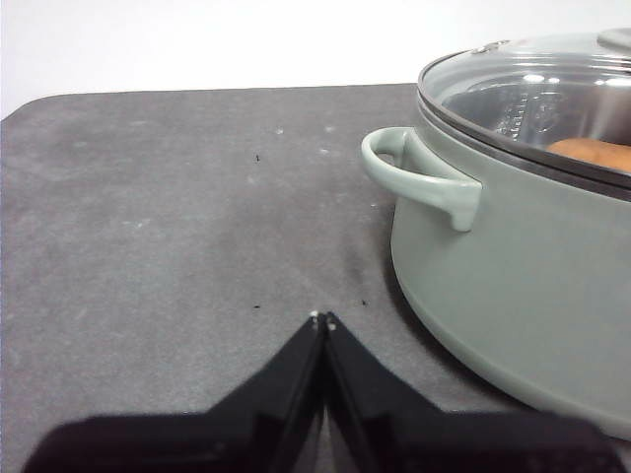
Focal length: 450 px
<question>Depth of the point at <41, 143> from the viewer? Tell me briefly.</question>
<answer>About 21.7 in.</answer>
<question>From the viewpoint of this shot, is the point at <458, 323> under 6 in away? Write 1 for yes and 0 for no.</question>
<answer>0</answer>
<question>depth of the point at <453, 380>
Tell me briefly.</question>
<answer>10.0 in, roughly.</answer>
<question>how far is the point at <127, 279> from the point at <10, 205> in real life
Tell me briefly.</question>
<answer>Around 7.4 in, point to point.</answer>
